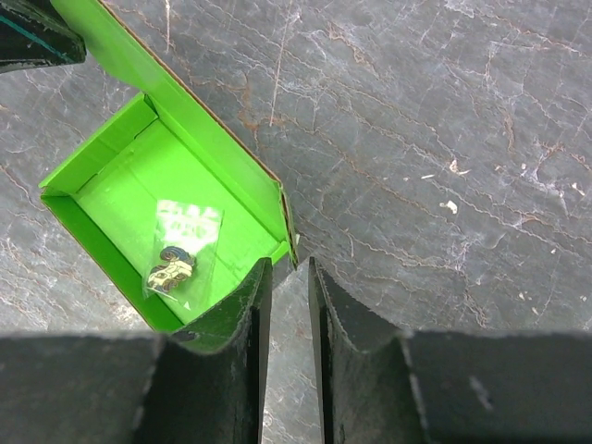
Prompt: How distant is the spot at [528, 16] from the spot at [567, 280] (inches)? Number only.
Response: 6.7

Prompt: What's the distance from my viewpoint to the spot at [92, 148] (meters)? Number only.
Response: 0.209

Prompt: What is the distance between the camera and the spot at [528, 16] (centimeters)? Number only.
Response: 23.4

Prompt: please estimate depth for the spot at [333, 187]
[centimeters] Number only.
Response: 22.2

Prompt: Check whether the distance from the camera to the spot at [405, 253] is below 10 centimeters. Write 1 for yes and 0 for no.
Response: 0

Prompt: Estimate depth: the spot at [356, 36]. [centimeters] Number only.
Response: 23.7

